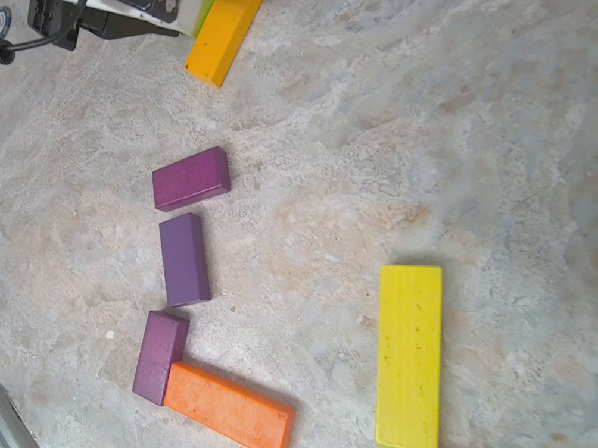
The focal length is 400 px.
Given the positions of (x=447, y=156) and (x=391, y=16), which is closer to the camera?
(x=447, y=156)

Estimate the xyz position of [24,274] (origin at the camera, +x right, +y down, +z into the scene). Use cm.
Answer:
(-28.0, 4.8, 35.7)

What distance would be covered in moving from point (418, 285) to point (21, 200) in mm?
388

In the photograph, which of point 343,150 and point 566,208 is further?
point 343,150

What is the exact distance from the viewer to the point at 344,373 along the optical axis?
25.0 centimetres

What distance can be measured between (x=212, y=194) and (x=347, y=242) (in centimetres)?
10.4

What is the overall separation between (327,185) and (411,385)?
4.71 inches

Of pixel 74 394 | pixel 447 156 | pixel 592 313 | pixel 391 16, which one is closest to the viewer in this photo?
pixel 592 313

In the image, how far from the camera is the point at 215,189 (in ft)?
0.945

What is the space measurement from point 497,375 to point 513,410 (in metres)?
0.016

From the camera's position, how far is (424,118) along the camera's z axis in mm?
262

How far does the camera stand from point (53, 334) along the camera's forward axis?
0.332 meters

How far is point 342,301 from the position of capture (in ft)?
0.845

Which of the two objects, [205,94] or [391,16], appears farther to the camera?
[205,94]

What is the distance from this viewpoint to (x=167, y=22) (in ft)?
0.783

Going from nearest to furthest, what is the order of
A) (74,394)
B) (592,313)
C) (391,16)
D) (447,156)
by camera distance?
(592,313), (447,156), (391,16), (74,394)

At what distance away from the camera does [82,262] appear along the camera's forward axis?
1.094 feet

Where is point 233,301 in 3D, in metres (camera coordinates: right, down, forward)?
(-0.048, 0.052, 0.281)

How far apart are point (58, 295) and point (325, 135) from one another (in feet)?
0.900

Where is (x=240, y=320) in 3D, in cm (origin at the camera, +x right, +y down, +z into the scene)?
(-4.3, 6.4, 27.7)

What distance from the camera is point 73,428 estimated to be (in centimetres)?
30.7

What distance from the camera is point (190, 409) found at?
260 mm

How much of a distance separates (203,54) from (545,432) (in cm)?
29.8
